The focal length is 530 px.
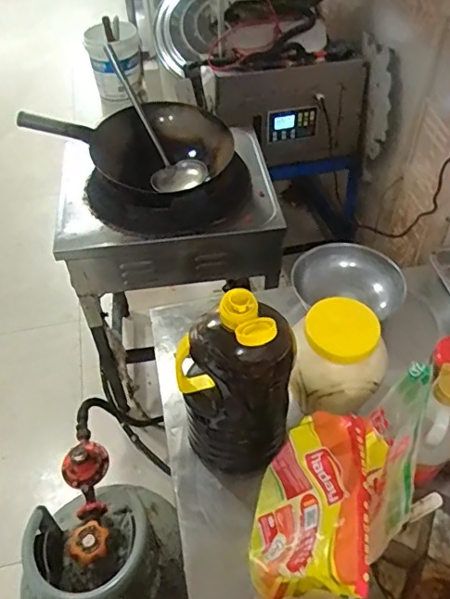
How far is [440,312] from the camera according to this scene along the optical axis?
924 millimetres

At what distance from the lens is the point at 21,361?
5.375 ft

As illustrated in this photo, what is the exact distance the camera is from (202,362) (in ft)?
1.870

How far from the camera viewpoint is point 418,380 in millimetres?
569

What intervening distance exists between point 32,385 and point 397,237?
1.146m

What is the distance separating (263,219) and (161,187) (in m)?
0.225

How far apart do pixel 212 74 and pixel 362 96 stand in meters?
0.374

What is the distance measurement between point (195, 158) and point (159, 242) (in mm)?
201

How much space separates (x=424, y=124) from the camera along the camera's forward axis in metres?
1.097

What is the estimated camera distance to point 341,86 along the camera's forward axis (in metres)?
1.256

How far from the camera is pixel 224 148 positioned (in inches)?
43.11

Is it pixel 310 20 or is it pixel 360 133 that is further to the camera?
pixel 360 133

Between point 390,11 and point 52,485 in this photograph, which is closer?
point 390,11

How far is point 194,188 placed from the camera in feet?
3.490

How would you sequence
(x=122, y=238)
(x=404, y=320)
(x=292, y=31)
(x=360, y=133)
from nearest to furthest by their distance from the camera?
(x=404, y=320)
(x=122, y=238)
(x=292, y=31)
(x=360, y=133)

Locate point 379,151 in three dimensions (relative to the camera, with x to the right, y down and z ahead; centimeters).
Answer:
(40.2, -38.7, 136.9)

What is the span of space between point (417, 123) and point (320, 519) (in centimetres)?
91.1

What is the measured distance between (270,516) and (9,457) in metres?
1.103

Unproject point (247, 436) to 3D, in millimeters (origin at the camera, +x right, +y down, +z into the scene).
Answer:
(27, 169, 659)

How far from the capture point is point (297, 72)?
1.210 metres

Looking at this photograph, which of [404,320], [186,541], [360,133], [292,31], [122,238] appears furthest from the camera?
[360,133]

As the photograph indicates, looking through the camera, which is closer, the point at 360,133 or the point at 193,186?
the point at 193,186

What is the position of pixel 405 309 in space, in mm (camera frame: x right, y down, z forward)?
(328, 17, 963)
